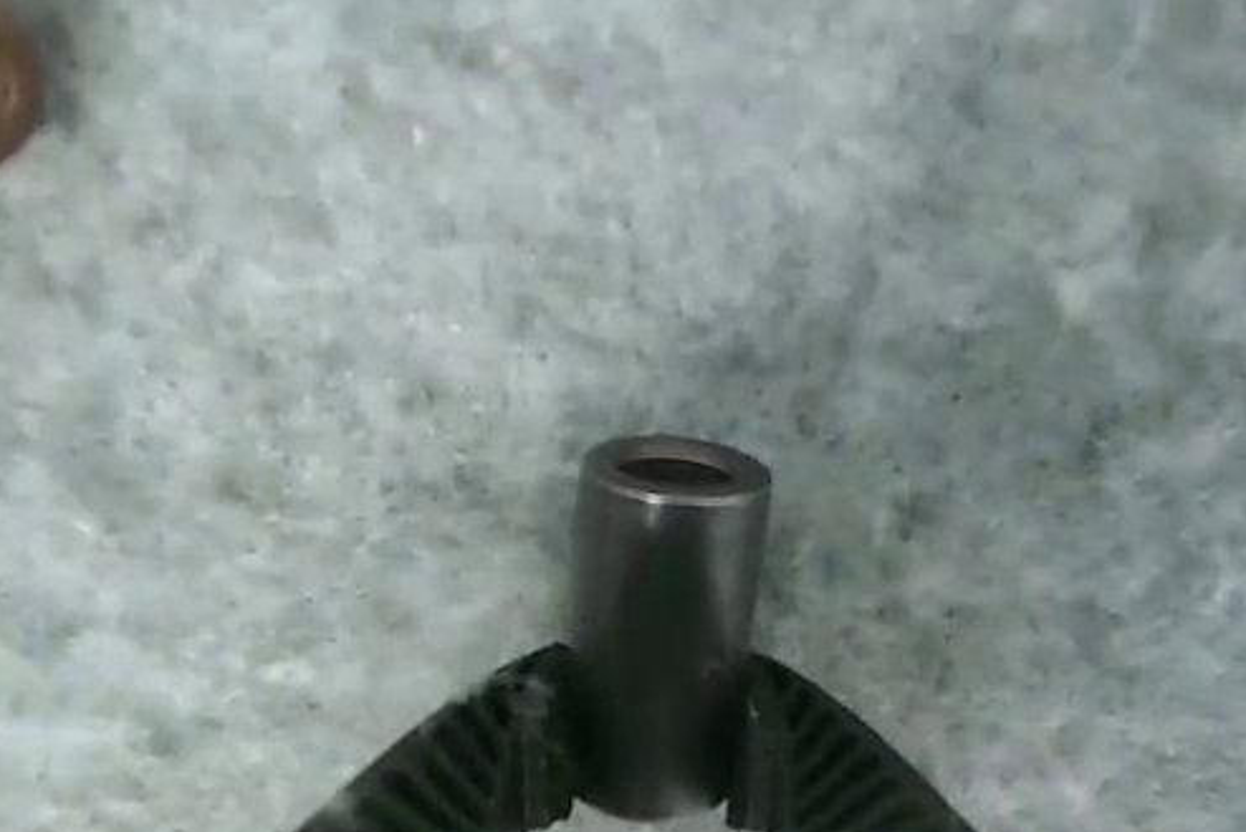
Query: What is the length of the black sleeve at its widest or tallest, whichever is longer? Round it.
Result: Best guess, 0.04 m.
Query: What depth would a depth sensor at the camera report for the black sleeve? Round it.
Result: 0.11 m or so.
Query: need width of the black sleeve
Round it.
Result: About 0.02 m.
